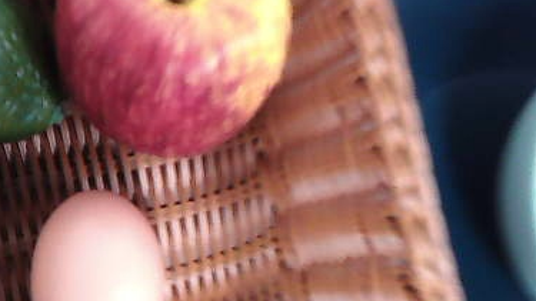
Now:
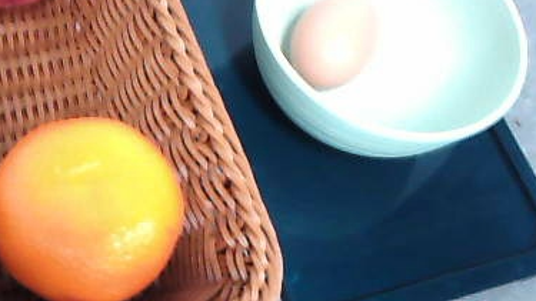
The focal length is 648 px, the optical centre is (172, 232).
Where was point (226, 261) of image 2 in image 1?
out of view
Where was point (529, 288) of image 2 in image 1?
out of view
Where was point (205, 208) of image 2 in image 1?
out of view
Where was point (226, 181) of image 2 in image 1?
out of view
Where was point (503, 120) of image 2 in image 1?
out of view
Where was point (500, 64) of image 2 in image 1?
out of view
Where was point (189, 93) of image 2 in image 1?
out of view
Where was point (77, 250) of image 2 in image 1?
out of view
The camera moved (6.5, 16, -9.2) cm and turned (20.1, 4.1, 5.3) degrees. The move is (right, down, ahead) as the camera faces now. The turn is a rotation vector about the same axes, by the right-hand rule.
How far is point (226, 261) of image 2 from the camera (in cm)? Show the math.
Same point in image 1: out of view, so can't triangulate
Depth ~ 26.1 cm
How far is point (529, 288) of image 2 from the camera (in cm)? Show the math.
Same point in image 1: out of view, so can't triangulate
Depth ~ 34.6 cm
